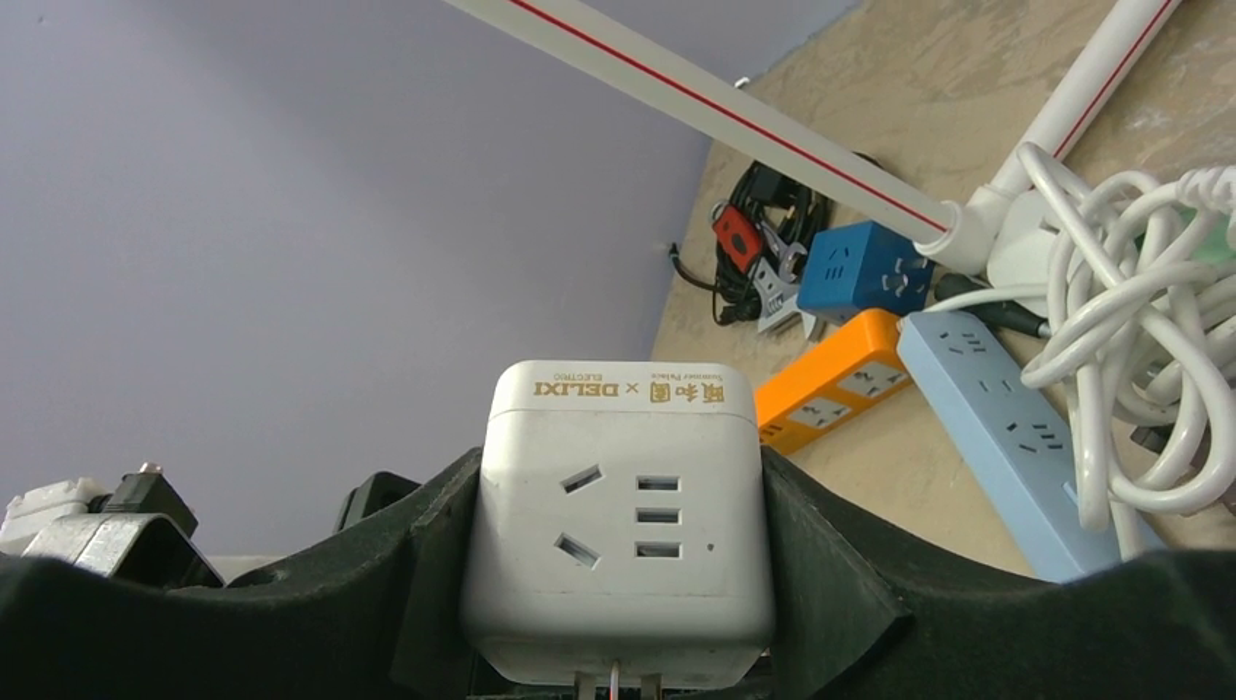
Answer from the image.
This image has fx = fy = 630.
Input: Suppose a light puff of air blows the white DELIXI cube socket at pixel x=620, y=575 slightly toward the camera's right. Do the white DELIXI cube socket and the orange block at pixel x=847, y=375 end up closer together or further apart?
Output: Closer together.
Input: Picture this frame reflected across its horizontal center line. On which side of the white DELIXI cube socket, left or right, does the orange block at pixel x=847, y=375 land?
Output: Right.
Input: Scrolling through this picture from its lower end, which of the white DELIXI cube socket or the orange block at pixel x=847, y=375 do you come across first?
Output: The white DELIXI cube socket.
